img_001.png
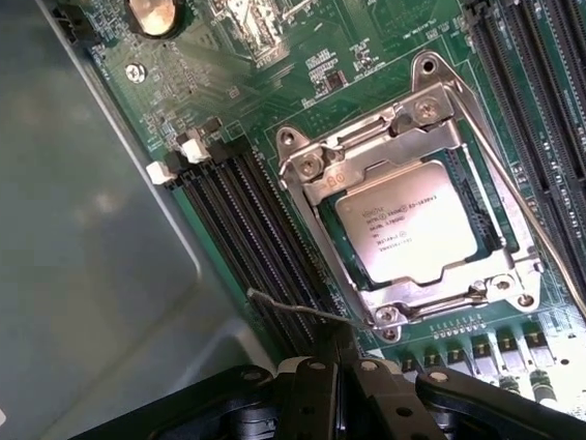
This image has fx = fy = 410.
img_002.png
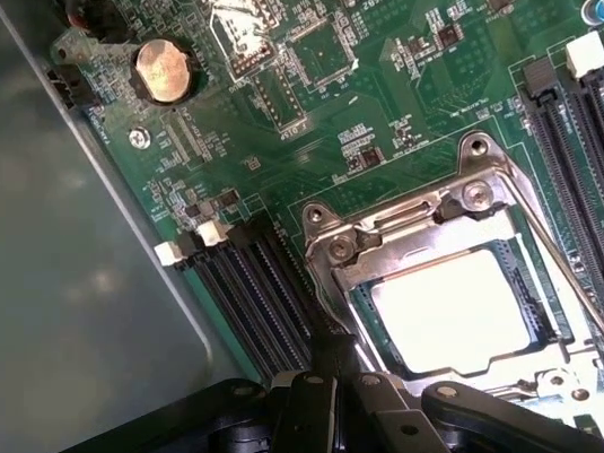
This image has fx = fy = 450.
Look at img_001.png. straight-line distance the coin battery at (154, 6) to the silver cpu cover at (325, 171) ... 87 millimeters
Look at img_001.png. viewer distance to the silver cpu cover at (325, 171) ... 149 millimeters
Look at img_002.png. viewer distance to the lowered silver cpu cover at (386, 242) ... 144 millimeters
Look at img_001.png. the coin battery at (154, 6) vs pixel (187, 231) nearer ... the coin battery at (154, 6)
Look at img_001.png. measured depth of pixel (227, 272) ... 190 millimeters
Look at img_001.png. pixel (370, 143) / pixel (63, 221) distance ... 108 millimeters
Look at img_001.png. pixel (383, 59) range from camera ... 137 millimeters
